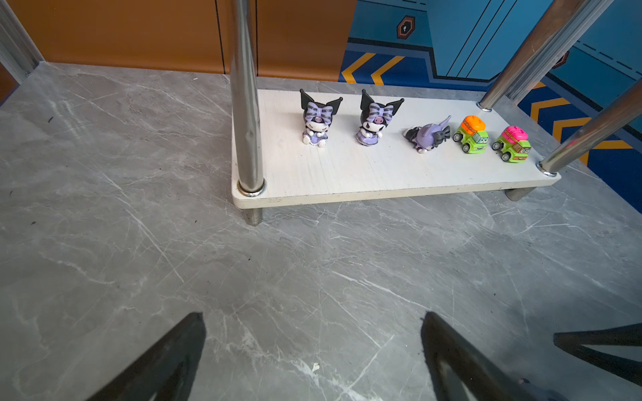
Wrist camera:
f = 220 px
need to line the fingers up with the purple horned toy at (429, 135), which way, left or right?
Easy: right.
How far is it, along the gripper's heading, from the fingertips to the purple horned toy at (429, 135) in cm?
24.3 cm.
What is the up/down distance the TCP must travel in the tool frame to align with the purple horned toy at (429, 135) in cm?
Jog 2.0 cm up.
